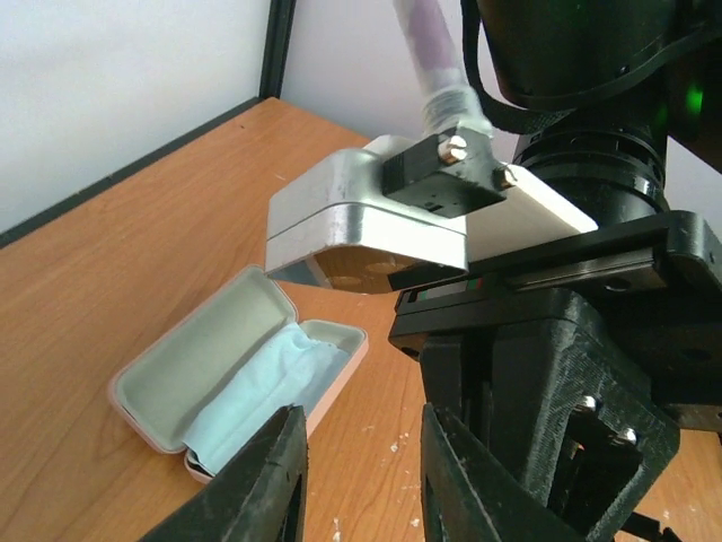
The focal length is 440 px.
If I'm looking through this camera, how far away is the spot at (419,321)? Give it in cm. 15.3 cm.
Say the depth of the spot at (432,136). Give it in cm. 8.9 cm.
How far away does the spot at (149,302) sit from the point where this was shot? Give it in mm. 390 mm.
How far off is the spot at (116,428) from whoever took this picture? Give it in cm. 30.8 cm.
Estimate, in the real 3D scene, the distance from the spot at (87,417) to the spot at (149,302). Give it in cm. 11.2 cm.
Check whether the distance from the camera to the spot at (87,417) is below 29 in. Yes.
